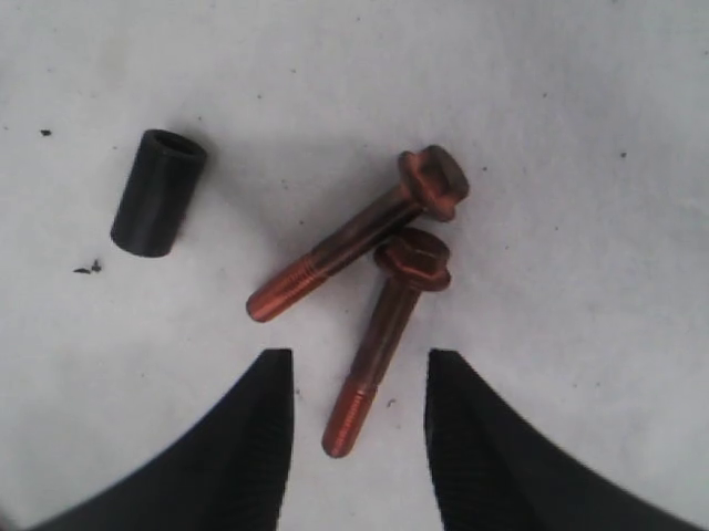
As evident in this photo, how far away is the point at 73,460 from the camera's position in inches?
8.07

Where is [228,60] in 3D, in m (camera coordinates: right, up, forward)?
(-0.035, 0.050, 0.152)

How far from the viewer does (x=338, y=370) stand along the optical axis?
0.164m

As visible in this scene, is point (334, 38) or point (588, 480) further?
point (334, 38)

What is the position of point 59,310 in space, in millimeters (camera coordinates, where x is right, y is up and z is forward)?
(-102, -24, 190)

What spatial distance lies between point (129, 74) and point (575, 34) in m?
0.122

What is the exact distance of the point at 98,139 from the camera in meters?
0.170

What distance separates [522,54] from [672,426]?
0.329 ft

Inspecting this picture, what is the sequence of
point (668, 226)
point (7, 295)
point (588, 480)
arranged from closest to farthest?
point (588, 480) < point (668, 226) < point (7, 295)

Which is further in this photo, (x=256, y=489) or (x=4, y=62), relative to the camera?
(x=4, y=62)

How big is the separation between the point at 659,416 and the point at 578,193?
61 mm

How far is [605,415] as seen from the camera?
0.144 meters

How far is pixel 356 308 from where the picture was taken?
0.158m

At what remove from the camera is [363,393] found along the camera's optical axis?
0.508 ft

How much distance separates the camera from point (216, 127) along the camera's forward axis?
158mm

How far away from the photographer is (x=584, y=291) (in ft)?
0.453

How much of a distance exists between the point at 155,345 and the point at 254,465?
113 mm
